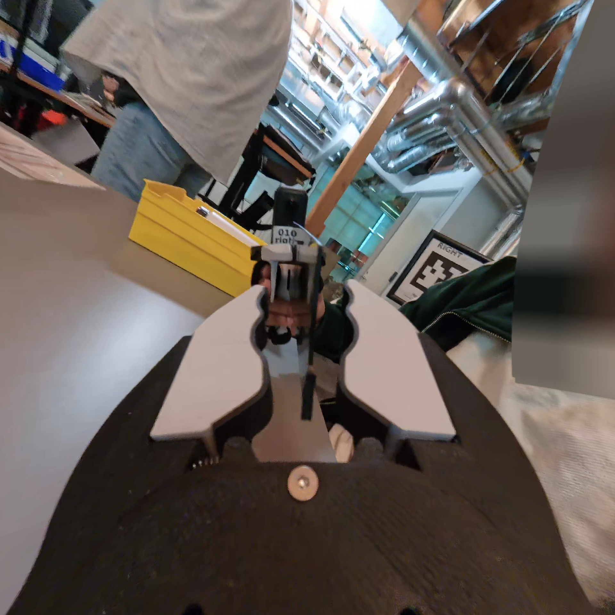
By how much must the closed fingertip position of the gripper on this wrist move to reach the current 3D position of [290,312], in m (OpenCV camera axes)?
(-0.019, 0.016, 0.169)

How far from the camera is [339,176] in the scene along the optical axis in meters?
2.811

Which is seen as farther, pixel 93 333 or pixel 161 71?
pixel 161 71

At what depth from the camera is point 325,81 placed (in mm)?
3879

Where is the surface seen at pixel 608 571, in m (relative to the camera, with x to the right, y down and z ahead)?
(0.236, 0.207, 0.203)

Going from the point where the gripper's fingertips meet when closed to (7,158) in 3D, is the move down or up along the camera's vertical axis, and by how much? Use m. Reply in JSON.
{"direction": "up", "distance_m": 0.236}

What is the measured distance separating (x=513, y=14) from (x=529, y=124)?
0.906 metres

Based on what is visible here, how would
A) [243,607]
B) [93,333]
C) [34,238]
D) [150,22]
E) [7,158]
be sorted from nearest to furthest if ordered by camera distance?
[243,607] → [93,333] → [34,238] → [7,158] → [150,22]

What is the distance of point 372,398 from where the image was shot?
71 millimetres

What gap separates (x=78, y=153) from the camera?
2440 mm

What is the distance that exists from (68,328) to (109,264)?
0.505 ft

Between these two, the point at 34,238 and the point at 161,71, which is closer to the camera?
the point at 34,238

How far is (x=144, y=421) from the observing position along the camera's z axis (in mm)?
65

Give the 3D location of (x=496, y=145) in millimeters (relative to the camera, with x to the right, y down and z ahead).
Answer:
(1668, -1425, 2275)

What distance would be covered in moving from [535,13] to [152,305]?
3.701 metres

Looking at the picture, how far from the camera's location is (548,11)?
6.856 feet

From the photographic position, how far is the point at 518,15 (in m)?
2.223

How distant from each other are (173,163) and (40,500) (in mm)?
923

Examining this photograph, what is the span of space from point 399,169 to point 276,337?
4293 mm

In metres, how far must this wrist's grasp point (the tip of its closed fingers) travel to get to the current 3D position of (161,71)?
0.905

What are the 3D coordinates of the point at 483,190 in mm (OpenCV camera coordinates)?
(1997, -1326, 2923)

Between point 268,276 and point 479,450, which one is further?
point 268,276

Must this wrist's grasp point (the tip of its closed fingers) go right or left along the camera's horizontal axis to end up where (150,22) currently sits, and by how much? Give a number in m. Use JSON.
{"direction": "left", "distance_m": 0.391}

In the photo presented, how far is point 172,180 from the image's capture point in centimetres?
85.6

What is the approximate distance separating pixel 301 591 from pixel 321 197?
3128 mm

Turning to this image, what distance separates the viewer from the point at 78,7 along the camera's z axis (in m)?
4.122

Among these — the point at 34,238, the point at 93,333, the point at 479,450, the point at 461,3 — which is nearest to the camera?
the point at 479,450
